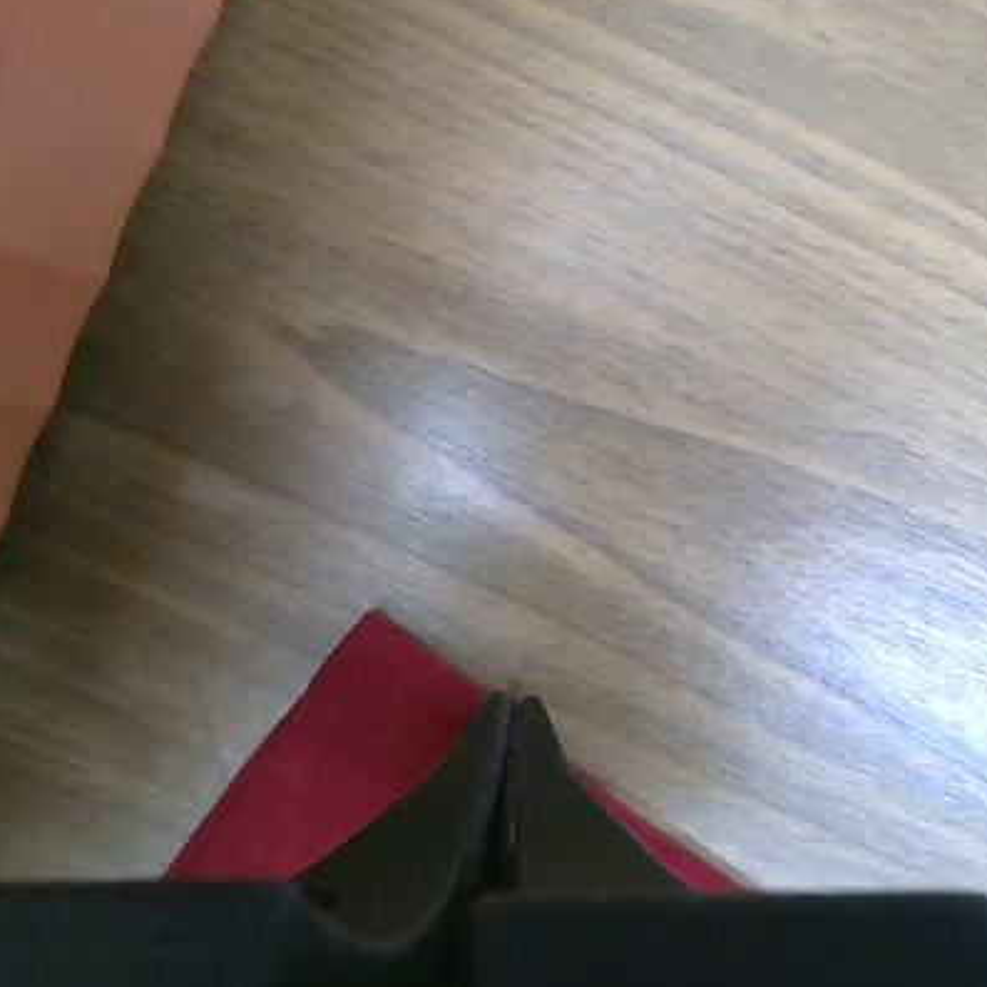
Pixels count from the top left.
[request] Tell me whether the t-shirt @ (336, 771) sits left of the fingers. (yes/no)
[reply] Yes.
